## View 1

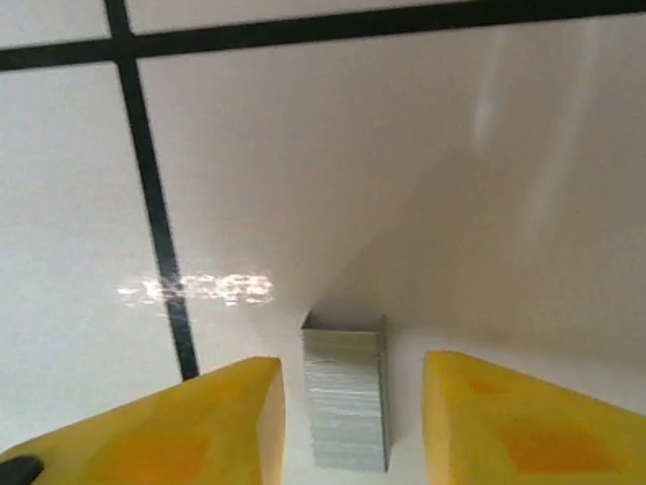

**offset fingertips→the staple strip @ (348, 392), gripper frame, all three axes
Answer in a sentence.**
Head 0 millimeters to the left, 14 millimeters down and 12 millimeters forward.

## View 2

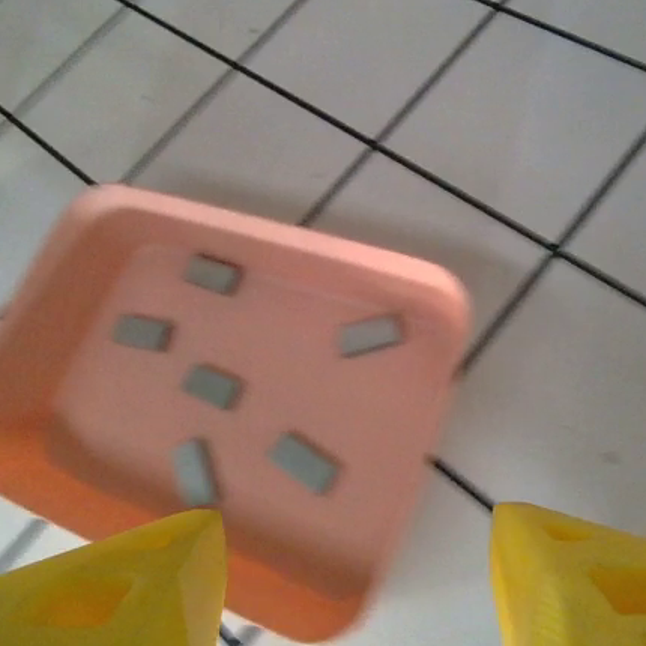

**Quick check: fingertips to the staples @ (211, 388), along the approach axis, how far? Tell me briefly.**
145 millimeters.

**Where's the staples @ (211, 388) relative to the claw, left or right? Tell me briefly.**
The staples @ (211, 388)? left.

